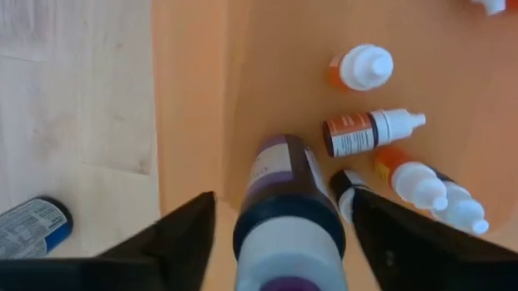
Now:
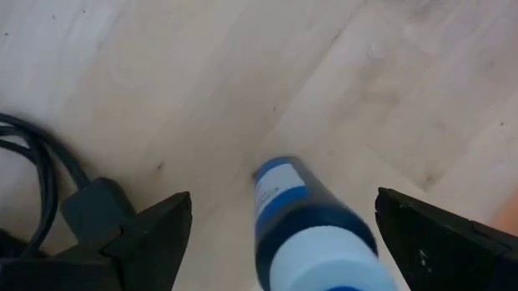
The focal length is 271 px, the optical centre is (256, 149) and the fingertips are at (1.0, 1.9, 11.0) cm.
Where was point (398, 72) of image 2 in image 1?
[57, 93]
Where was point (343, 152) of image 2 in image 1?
[65, 175]
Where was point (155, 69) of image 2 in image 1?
out of view
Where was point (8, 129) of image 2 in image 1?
out of view
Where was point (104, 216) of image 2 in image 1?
out of view
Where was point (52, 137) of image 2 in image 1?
out of view
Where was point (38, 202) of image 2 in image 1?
out of view
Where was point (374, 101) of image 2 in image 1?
[58, 124]
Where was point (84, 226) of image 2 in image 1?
out of view
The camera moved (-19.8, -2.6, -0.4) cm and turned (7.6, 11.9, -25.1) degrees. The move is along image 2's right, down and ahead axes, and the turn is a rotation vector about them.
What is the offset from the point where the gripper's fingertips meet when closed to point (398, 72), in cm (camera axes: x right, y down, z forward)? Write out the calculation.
In image 1: (57, 93)
Lens distortion: small
Corrected for the turn = (57, 93) rotated by (-7.6, -11.9, 25.1) degrees = (12, 19)
Disparity in x = 12 - 398 = -386 px
Pixels from centre = 12 - 256 = -244 px
Depth = (focal length × move right - pixels from centre × move ahead) / disparity = (271 × (-19.8) - (-244) × (-0.4)) / (-386) = (-5365.8 - 97.6) / (-386) = -5463.4 / (-386) = 14.2 cm
Right of the camera = (x - centre x) × depth / focal length = (398 - 256) × 14.2 / 271 = 7.4 cm
Down from the camera = (y - centre y) × depth / focal length = (72 - 149) × 14.2 / 271 = -4.0 cm
Offset = (right, down, depth) - fingertips = (7.4, -4.0, 14.2) - (1.0, 1.9, 11.0) = (6.4, -5.9, 3.2) cm
Between the fingers? no
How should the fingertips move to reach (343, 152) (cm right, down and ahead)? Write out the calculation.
In image 1: (65, 175)
Lens distortion: small
Corrected for the turn = (65, 175) rotated by (-7.6, -11.9, 25.1) degrees = (-33, 105)
Disparity in x = -33 - 343 = -376 px
Pixels from centre = -33 - 256 = -289 px
Depth = (focal length × move right - pixels from centre × move ahead) / disparity = (271 × (-19.8) - (-289) × (-0.4)) / (-376) = (-5365.8 - 115.6) / (-376) = -5481.4 / (-376) = 14.6 cm
Right of the camera = (x - centre x) × depth / focal length = (343 - 256) × 14.6 / 271 = 4.7 cm
Down from the camera = (y - centre y) × depth / focal length = (152 - 149) × 14.6 / 271 = 0.2 cm
Offset = (right, down, depth) - fingertips = (4.7, 0.2, 14.6) - (1.0, 1.9, 11.0) = (3.7, -1.7, 3.6) cm
Between the fingers? no
